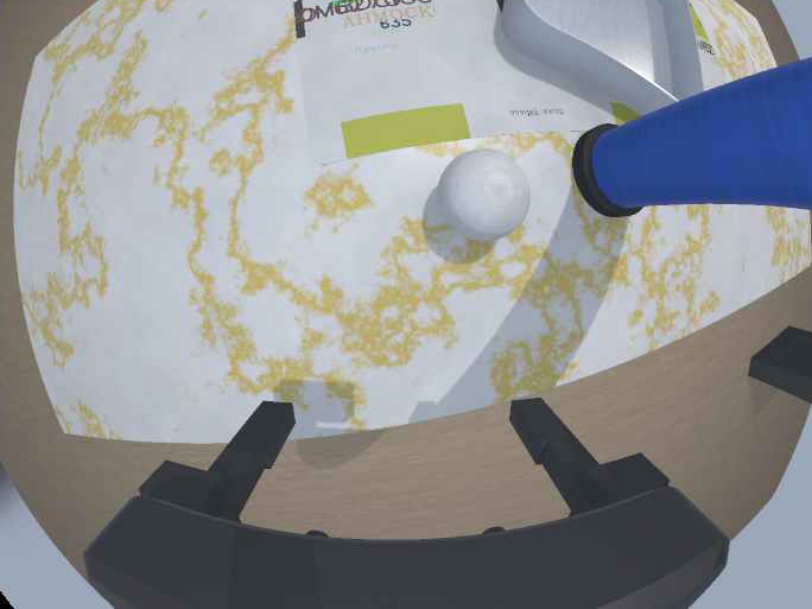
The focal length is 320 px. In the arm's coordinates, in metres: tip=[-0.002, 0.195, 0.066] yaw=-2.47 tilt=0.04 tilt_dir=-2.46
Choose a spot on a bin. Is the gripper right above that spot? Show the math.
Bin: pixel (608, 29)
Spot straight below the gripper: (394, 332)
Error right in the picture ≈ 0.235 m
Error up in the picture ≈ 0.332 m
Picture right, in the arm's axes = (cos(yaw), sin(yaw)) = (cos(-2.47), sin(-2.47)) = (-0.783, -0.622)
Picture up, in the arm's axes = (-sin(yaw), cos(yaw)) = (0.622, -0.783)
Move = error right * picture right + error up * picture up = 0.235 * (-0.783, -0.622) + 0.332 * (0.622, -0.783) = (0.022, -0.406) m
Target = tip + move = (-0.002, 0.195) + (0.022, -0.406) = (0.020, -0.211) m
Distance to move = sqrt(0.022^2 + (-0.406)^2) = 0.407 m
Lined up (within 0.02 m)? 0.407 >= 0.02, so no
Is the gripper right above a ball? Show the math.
Ball: pixel (483, 195)
Spot straight below the gripper: (394, 332)
Error right in the picture ≈ 0.053 m
Error up in the picture ≈ 0.102 m
Picture right, in the arm's axes = (cos(yaw), sin(yaw)) = (cos(-2.47), sin(-2.47)) = (-0.783, -0.622)
Picture up, in the arm's axes = (-sin(yaw), cos(yaw)) = (0.622, -0.783)
Move = error right * picture right + error up * picture up = 0.053 * (-0.783, -0.622) + 0.102 * (0.622, -0.783) = (0.022, -0.113) m
Target = tip + move = (-0.002, 0.195) + (0.022, -0.113) = (0.020, 0.082) m
Distance to move = sqrt(0.022^2 + (-0.113)^2) = 0.115 m
Lined up (within 0.02 m)? 0.115 >= 0.02, so no
